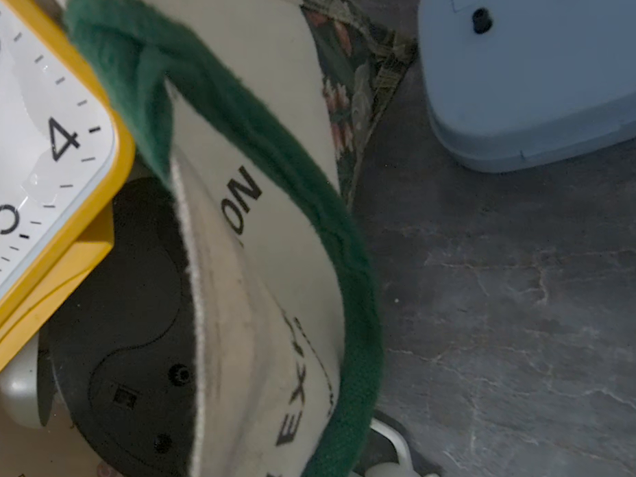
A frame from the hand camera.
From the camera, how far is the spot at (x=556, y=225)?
approximately 232 mm

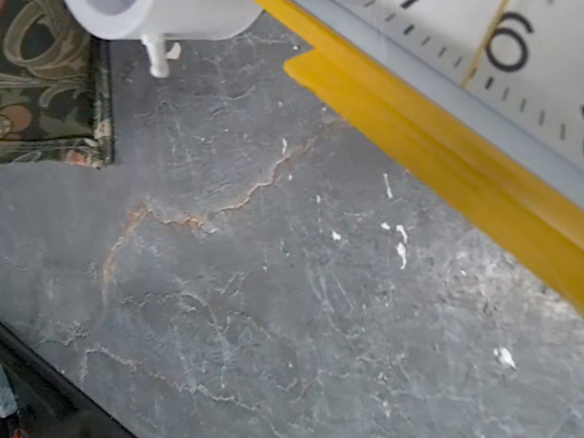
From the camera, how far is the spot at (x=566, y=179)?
approximately 95 mm

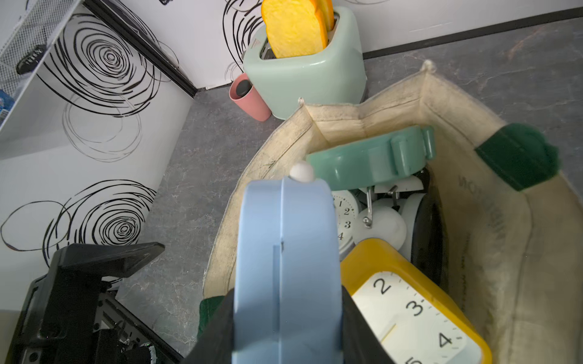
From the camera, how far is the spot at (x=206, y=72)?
approximately 759 mm

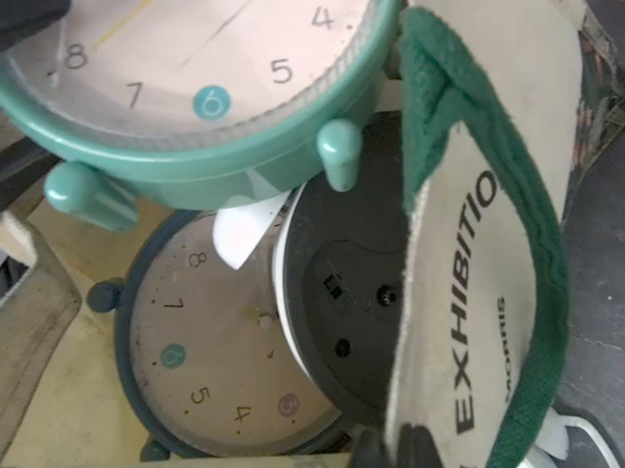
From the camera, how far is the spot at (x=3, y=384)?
approximately 185 mm

